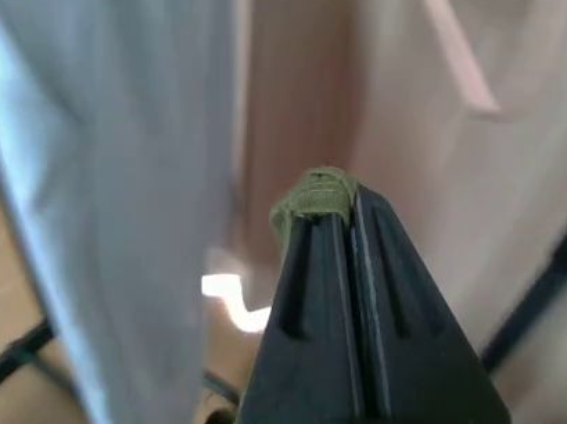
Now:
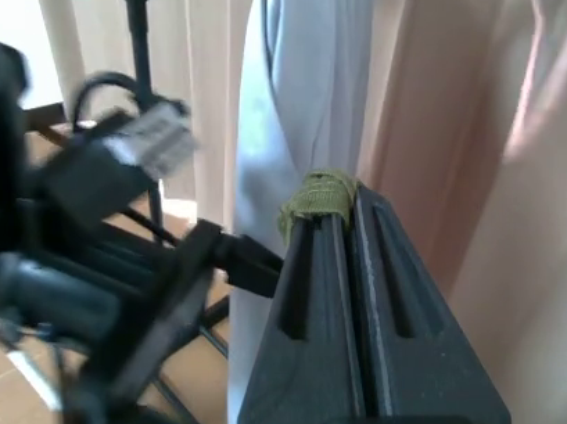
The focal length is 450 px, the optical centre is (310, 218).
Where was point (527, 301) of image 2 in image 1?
[409, 225]
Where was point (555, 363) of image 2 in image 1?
[439, 279]
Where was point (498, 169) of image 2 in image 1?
[369, 95]
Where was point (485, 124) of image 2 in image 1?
[352, 47]
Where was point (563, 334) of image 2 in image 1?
[443, 251]
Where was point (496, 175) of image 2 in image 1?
[368, 101]
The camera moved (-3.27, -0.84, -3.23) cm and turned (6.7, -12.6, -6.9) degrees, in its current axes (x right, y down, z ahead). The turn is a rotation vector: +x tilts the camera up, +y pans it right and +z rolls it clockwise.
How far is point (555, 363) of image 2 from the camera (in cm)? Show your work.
In image 1: (439, 279)
Lens distortion: small
Without the rotation = (439, 279) rotated by (-6.7, 12.6, 6.9) degrees = (547, 366)
Shift in x = 547 − 555 = -8 px, too small to triangulate
Depth by eye ≈ 64.3 cm
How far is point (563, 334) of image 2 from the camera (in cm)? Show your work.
In image 1: (443, 251)
Lens distortion: small
Without the rotation = (443, 251) rotated by (-6.7, 12.6, 6.9) degrees = (555, 335)
Shift in x = 555 − 563 = -8 px, too small to triangulate
Depth by eye ≈ 61.5 cm
